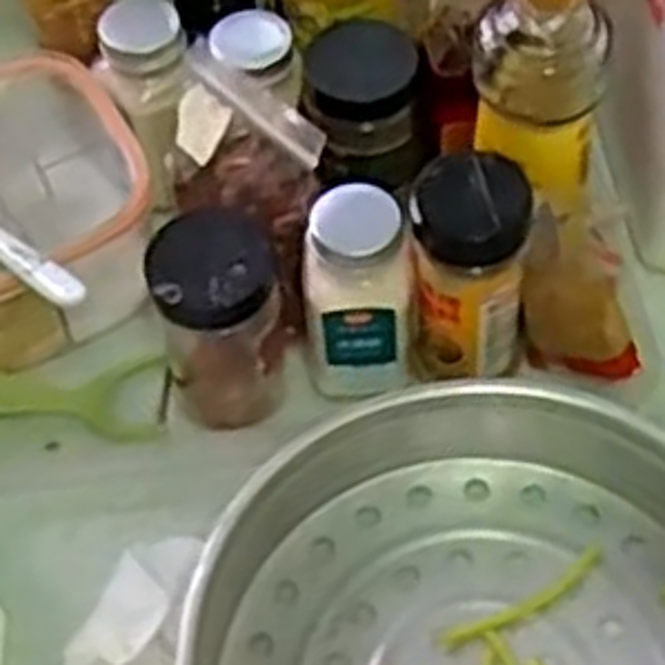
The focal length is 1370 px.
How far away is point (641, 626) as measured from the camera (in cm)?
62.9

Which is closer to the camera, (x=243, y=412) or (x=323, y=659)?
(x=323, y=659)

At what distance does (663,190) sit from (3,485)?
14.45 inches

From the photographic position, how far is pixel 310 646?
632mm

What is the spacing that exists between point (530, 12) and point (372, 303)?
6.25 inches

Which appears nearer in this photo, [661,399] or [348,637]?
[348,637]

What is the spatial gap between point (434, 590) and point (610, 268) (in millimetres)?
173

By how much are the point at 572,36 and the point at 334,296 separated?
161 millimetres

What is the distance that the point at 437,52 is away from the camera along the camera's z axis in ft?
2.28

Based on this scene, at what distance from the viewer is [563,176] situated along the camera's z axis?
0.63 meters

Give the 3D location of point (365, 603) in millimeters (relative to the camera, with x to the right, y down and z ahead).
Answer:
(16, 126, 643)

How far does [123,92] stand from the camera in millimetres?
711

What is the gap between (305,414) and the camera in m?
0.70

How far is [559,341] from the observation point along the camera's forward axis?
0.67 meters

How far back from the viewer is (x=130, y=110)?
0.71 metres

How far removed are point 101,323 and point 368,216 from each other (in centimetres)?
18.2

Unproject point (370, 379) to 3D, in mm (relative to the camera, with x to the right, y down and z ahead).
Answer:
(19, 24, 697)

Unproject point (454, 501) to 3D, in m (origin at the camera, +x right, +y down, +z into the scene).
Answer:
(0.059, 0.082, 0.667)

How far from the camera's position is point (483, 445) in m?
0.68

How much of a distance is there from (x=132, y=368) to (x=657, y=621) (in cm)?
29.3
